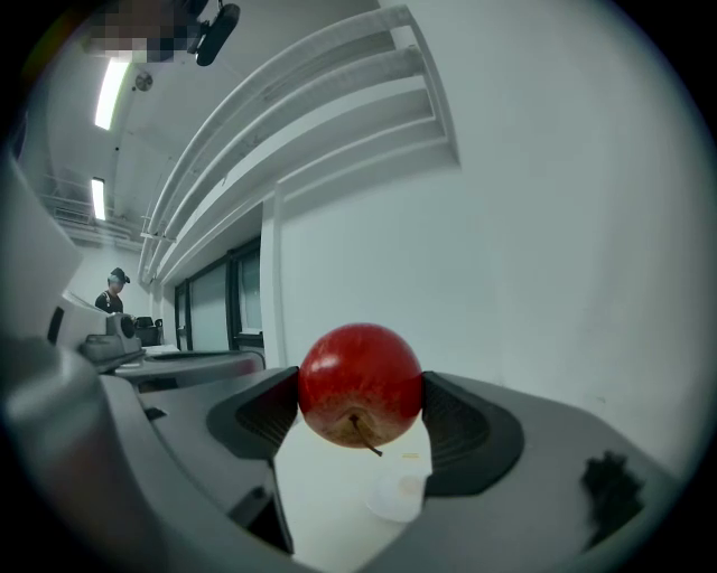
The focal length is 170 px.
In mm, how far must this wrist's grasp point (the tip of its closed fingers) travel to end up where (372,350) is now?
41

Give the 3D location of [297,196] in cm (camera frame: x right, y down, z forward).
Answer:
(-36.7, -53.1, 87.2)

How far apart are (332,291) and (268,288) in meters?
0.383

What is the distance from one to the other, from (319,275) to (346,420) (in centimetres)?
72.9

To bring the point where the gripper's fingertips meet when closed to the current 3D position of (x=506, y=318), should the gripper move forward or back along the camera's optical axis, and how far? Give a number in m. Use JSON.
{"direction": "forward", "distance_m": 0.321}

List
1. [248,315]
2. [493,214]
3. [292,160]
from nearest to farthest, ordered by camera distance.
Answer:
[493,214]
[292,160]
[248,315]

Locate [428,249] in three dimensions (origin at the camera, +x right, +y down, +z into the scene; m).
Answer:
(0.249, -0.145, 0.593)

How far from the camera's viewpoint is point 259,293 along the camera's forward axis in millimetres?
1370

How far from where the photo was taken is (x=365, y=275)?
678mm

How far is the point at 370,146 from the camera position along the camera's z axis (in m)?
0.723

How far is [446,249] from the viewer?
1.865 ft

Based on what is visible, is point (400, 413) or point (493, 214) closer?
point (400, 413)

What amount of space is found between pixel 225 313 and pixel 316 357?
1.912 metres

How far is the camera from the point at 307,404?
72 millimetres

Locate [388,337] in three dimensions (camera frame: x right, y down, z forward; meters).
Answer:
(0.014, 0.026, 0.085)

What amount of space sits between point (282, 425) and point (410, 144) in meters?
0.986

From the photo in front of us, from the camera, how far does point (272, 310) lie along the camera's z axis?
2.668ft

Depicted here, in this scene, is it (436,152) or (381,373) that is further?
(436,152)

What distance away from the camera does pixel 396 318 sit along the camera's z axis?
619 mm

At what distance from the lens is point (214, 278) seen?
1.749m

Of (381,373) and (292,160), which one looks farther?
(292,160)

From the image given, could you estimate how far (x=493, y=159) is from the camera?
0.311m

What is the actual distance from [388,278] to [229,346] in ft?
5.616

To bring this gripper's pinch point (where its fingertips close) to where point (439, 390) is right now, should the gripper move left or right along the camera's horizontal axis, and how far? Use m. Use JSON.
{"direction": "right", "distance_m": 0.041}

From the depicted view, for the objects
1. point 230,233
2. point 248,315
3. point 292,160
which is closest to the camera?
point 292,160

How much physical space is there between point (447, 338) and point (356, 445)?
0.571 m

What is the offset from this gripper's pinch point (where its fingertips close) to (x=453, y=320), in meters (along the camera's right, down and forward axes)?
(0.327, 0.060, 0.435)
